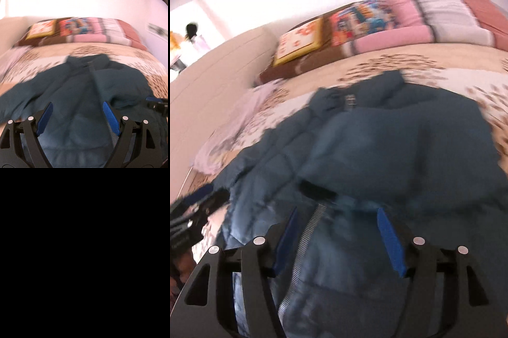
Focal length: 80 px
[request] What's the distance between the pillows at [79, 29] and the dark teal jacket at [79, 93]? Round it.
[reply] Roughly 0.80 m
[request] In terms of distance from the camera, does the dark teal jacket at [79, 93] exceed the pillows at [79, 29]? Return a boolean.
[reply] False
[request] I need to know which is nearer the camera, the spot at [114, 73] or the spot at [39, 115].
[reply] The spot at [39, 115]
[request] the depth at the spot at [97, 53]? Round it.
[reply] Roughly 0.54 m
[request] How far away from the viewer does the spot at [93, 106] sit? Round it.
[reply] Roughly 0.23 m
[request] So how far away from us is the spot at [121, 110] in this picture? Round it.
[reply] Roughly 0.22 m
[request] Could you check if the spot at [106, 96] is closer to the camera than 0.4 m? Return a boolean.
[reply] True
